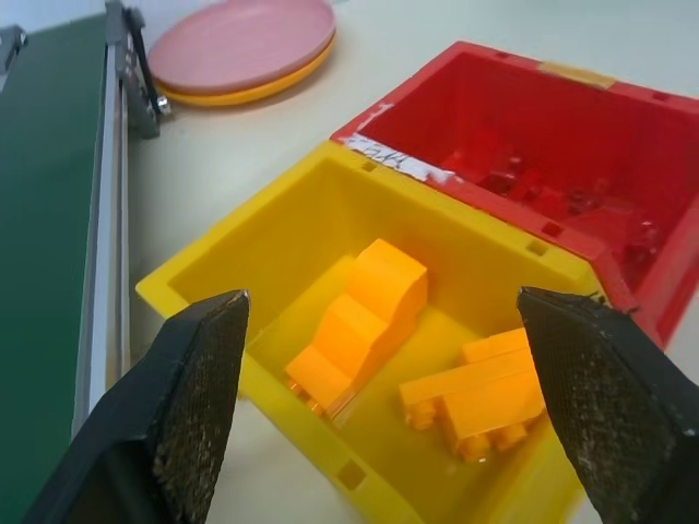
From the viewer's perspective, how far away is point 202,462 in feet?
0.226

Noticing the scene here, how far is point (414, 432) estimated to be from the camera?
199 mm

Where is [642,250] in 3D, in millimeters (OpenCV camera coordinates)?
(159, -7, 231)

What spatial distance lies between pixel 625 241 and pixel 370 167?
149mm

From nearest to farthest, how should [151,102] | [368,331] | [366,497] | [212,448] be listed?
[212,448] < [366,497] < [368,331] < [151,102]

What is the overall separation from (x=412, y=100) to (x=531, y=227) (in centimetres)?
12.1

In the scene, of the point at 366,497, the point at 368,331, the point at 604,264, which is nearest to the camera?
the point at 366,497

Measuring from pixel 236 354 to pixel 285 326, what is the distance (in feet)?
0.523

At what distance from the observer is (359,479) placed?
13.3 centimetres

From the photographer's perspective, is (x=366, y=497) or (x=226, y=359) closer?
(x=226, y=359)

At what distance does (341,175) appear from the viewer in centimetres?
22.4

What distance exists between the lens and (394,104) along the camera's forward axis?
24.4 centimetres

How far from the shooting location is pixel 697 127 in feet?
0.659

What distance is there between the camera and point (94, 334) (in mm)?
183

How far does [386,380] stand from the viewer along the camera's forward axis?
8.57 inches

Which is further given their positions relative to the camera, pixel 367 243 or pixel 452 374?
pixel 367 243

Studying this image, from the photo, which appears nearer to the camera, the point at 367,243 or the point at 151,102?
the point at 367,243

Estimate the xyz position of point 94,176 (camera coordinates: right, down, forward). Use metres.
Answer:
(-0.151, -0.052, 0.252)

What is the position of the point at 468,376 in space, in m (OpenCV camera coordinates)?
(0.050, 0.047, 0.180)

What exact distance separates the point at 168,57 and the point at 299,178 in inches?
12.97

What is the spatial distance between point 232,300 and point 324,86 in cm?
36.5

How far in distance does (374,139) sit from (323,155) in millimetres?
37

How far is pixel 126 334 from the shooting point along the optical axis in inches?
7.44
